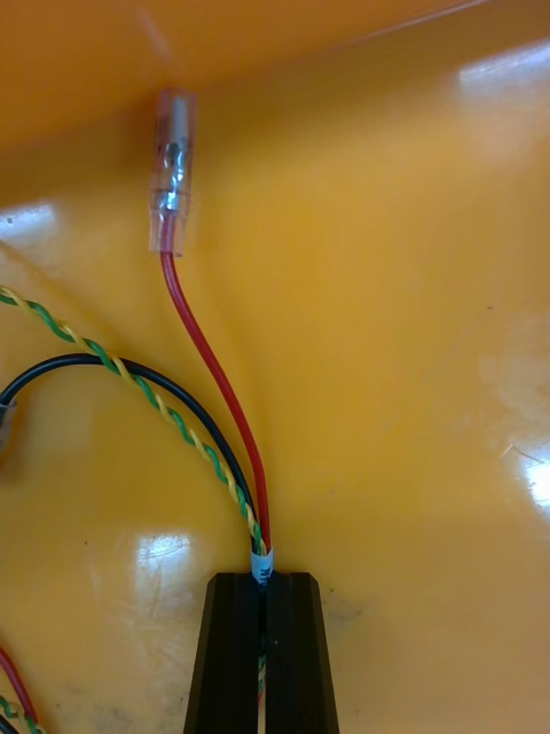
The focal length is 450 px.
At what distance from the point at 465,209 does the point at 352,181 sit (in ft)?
0.067

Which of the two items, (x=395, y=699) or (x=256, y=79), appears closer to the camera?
(x=256, y=79)

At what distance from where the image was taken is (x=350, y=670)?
111 mm

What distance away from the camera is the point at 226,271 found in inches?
3.18

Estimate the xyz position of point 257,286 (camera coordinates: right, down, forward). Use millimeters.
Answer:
(-1, -14, 81)

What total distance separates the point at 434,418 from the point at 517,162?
1.89 inches

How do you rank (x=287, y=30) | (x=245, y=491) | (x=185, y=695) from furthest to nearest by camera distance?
(x=185, y=695) → (x=245, y=491) → (x=287, y=30)

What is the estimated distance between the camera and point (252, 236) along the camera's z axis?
7.9cm

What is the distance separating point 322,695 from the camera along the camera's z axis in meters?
0.076

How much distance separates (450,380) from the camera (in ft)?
0.284

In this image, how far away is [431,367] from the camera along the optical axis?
8.6 cm

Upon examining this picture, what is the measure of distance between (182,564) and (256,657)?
0.087 ft

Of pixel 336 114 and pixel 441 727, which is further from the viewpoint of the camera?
pixel 441 727

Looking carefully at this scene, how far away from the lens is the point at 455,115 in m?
0.075

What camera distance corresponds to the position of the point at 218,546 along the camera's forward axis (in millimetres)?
100

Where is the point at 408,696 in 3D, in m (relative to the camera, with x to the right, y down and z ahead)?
(0.036, 0.084, 0.114)

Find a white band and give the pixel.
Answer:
[264,564]

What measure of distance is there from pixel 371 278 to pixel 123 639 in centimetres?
10.0
